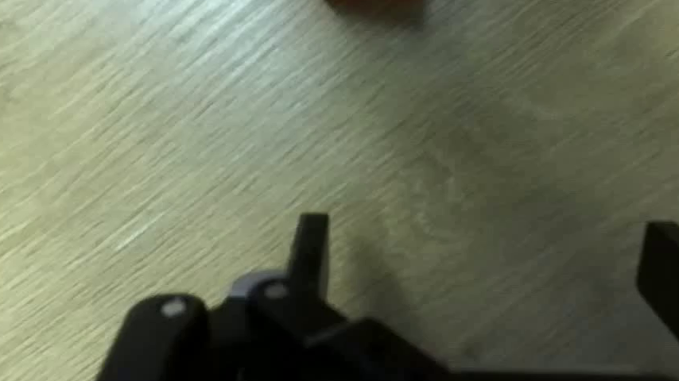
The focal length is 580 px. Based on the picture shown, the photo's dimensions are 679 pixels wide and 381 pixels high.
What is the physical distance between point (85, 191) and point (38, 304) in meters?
0.04

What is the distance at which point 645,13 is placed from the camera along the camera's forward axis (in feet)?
0.67

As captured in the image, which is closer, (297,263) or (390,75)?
(297,263)

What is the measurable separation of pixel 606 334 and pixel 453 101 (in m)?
0.11

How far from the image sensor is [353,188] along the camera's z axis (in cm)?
21.2

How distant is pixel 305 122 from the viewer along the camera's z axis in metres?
0.21

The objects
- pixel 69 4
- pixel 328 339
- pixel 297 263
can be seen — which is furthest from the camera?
pixel 69 4

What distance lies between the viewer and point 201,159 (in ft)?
0.69

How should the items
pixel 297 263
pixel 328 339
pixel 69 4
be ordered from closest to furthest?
pixel 328 339 → pixel 297 263 → pixel 69 4

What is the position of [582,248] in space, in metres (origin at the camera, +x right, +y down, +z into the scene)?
(0.090, 0.022, 0.214)

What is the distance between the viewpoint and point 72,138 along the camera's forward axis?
21.0cm

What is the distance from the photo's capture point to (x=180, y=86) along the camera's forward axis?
20.8cm

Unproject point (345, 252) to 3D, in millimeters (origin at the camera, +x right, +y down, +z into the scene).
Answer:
(2, 23, 214)

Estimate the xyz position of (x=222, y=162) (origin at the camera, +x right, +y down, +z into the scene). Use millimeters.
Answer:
(-42, -10, 211)

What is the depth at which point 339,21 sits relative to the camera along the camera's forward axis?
20.5 centimetres

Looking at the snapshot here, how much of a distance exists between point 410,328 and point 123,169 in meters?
0.12

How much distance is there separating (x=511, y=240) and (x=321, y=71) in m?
0.09

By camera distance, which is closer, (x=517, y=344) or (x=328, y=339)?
(x=328, y=339)

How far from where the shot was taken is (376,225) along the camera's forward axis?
213 mm

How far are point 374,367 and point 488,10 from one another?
0.513ft

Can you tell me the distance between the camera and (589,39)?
20.6 cm

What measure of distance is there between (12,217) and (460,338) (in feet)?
0.55
